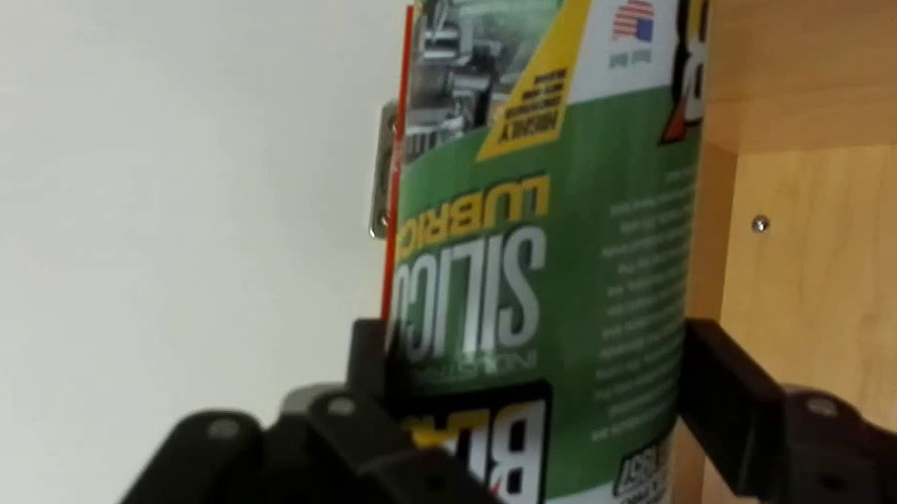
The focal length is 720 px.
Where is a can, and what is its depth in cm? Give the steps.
Pixel: (563, 1)
Endpoints: (399, 195), (691, 221)
Span in the image = sqrt((691 - 399)^2 + (221 - 195)^2) = 293 px
Actual span ≈ 5.8 cm
Distance = focal length * actual span / span in the image = 720 * 5.8 / 293 = 14.3 cm
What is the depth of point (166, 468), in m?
0.104
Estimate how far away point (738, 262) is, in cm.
55.2
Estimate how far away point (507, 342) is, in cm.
13.2
